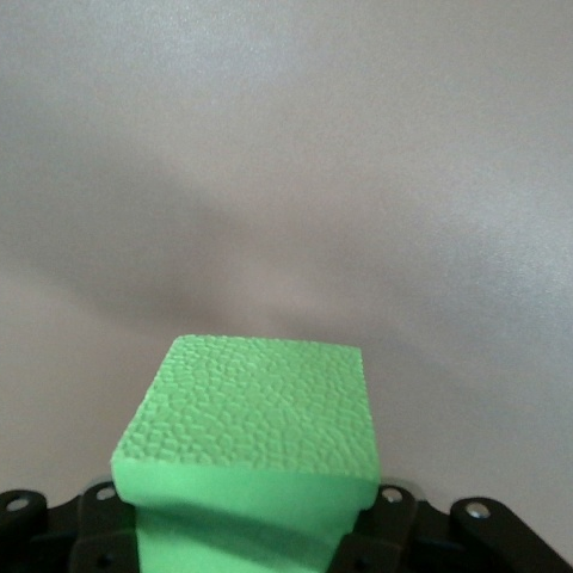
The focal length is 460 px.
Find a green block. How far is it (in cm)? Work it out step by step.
Position in the image: (246, 466)
Opposite edges: (114, 454), (376, 454)
Span in pixels = 376 - 114 = 262 px
Actual span: about 6.1 cm
Depth = focal length * actual span / span in pixels = 460 * 6.1 / 262 = 10.7 cm
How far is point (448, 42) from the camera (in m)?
0.21
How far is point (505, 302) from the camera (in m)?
0.25
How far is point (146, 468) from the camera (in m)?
0.10
